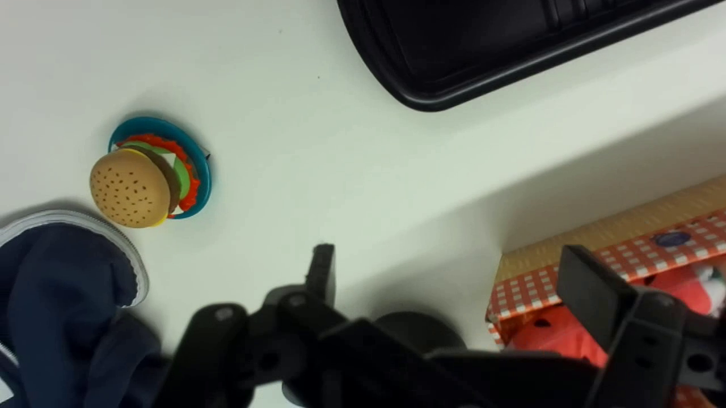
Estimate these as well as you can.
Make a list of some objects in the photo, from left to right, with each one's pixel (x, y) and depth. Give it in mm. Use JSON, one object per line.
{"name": "navy blue cloth", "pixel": [63, 287], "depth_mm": 405}
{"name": "toy hamburger", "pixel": [152, 173], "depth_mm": 322}
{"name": "teal plate", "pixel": [163, 128], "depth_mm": 353}
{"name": "black round object", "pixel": [425, 334], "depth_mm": 373}
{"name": "black tray", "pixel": [429, 55], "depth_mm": 306}
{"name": "red plush toy", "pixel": [701, 287], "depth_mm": 235}

